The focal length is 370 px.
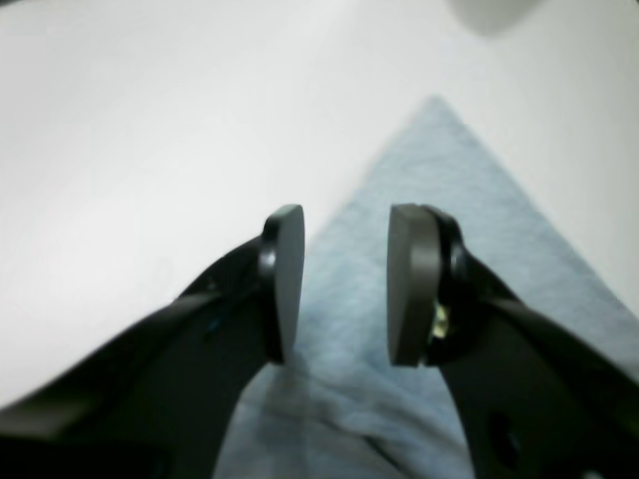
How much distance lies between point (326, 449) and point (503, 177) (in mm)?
228

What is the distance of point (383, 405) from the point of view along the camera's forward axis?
0.226 meters

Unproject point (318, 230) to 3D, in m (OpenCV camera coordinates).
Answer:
(0.000, -0.006, 0.238)

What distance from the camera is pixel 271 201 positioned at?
23.1cm

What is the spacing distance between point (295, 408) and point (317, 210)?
119 mm

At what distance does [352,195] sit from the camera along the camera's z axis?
0.246 metres

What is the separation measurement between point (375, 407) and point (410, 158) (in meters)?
0.168

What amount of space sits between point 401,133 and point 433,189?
0.152 ft

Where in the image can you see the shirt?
[435,198]

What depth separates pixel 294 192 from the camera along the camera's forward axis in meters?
0.235

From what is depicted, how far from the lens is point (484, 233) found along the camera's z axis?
265 mm

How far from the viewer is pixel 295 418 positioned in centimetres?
21.6

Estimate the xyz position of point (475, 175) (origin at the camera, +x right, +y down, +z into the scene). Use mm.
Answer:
(118, -48, 271)

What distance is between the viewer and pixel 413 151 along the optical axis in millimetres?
263

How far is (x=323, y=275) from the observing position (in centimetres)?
23.4
